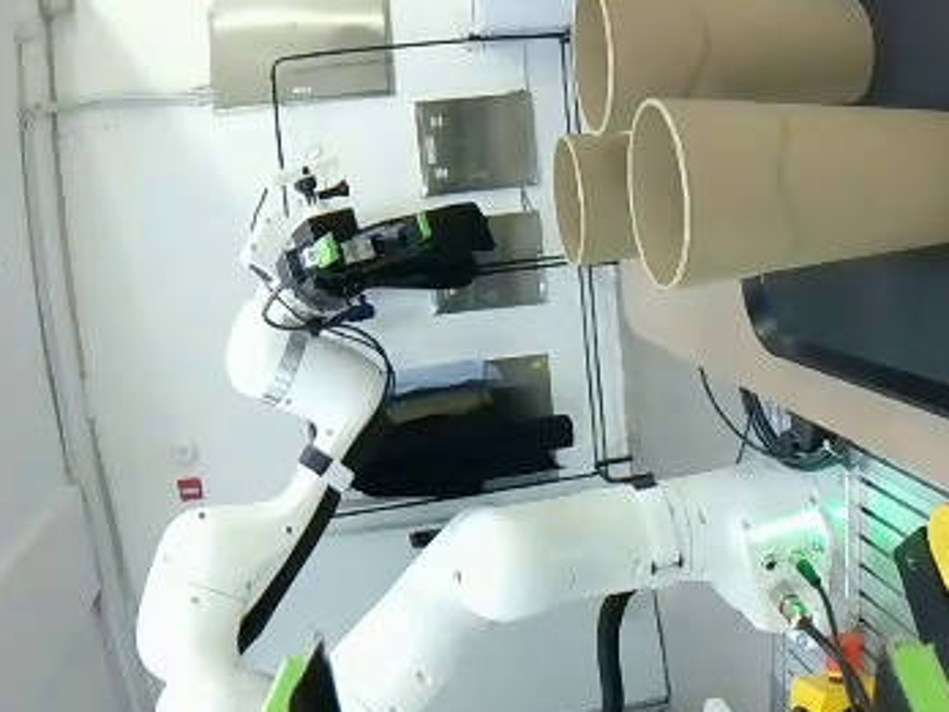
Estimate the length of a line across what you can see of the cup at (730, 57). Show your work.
Physical size ≈ 16.9 cm
Edges: (576, 57), (874, 57)
Size in the image = 874 − 576 = 298 px
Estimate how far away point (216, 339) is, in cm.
410.5
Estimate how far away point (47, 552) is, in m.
3.451
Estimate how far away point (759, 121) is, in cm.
41.0
